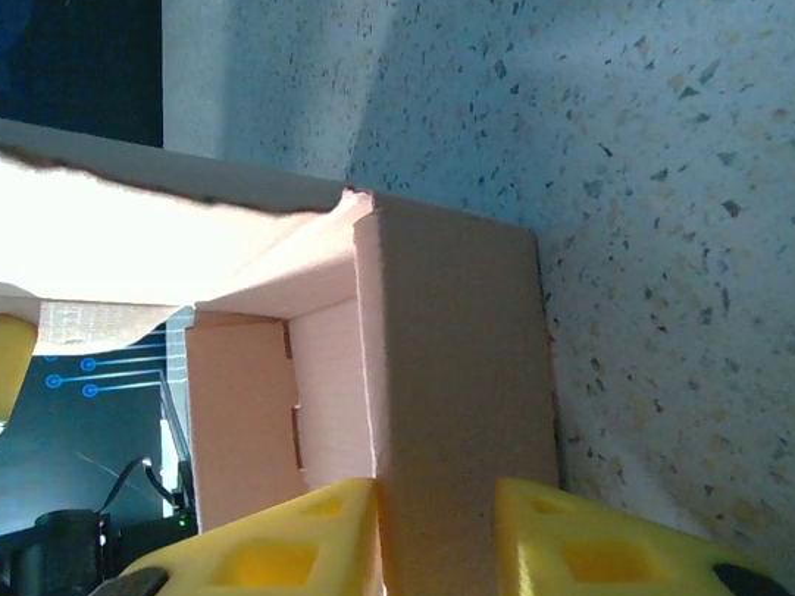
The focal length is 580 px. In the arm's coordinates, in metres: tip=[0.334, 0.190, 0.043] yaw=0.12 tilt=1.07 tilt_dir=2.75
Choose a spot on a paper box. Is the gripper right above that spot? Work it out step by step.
Paper box: pixel (454, 376)
Spot straight below the gripper: (435, 507)
Error right in the image ≈ -0.005 m (as if seen from straight overhead; perspective puts the point's pixel right of the landing spot)
Error up in the image ≈ 0.021 m
Image right, in the arm's axes = (cos(yaw), sin(yaw)) = (cos(0.12), sin(0.12)) = (0.993, 0.120)
Image up, in the arm's axes = (-sin(yaw), cos(yaw)) = (-0.120, 0.993)
Move = error right · image right + error up · image up = -0.005 · (0.993, 0.120) + 0.021 · (-0.120, 0.993) = (-0.007, 0.020) m
Target = tip + move = (0.334, 0.190) + (-0.007, 0.020) = (0.327, 0.210) m
Distance to move = √((-0.007)² + 0.020²) = 0.021 m
Lined up (within 0.02 m)? 0.021 ≥ 0.02, so no
